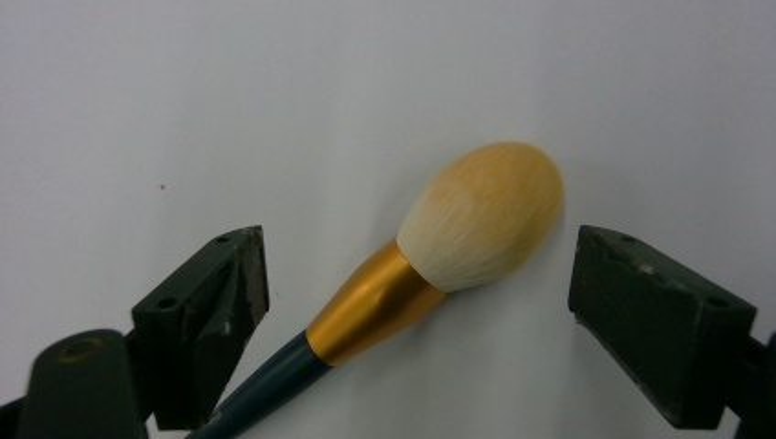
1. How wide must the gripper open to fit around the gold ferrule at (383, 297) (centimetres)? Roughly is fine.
approx. 2 cm
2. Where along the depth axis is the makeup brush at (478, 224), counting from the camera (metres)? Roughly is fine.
approx. 0.12 m
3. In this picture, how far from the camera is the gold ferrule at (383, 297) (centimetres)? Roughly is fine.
approx. 13 cm
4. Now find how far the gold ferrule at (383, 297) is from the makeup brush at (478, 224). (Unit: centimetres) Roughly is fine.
approx. 4 cm
